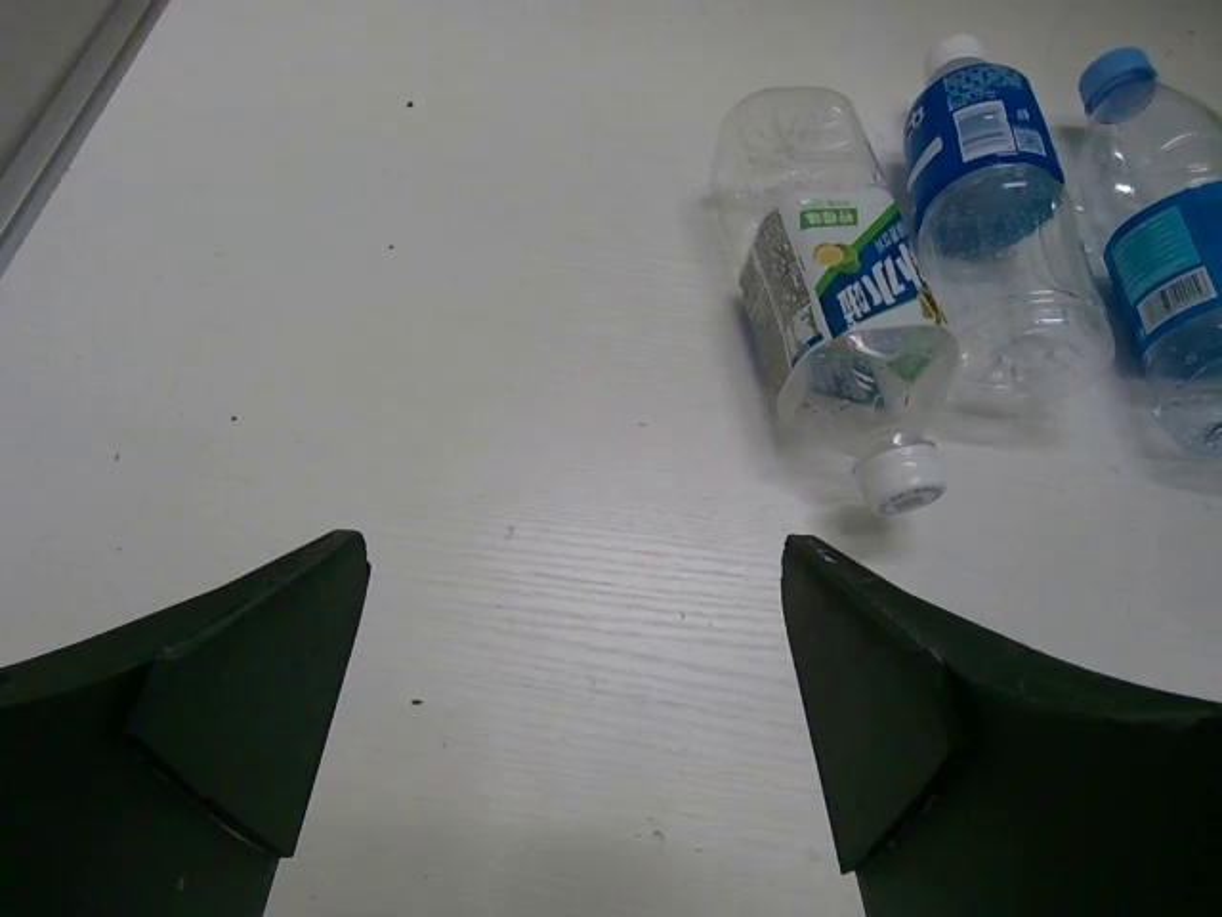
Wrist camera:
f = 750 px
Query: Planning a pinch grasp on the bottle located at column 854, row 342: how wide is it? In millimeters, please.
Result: The bottle located at column 854, row 342: about 70 mm.
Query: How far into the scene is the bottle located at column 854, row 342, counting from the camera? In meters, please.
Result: Around 0.277 m.
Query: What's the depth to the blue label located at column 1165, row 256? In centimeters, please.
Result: 32.7 cm from the camera.
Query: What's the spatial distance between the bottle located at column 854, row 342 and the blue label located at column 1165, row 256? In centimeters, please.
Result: roughly 17.0 cm
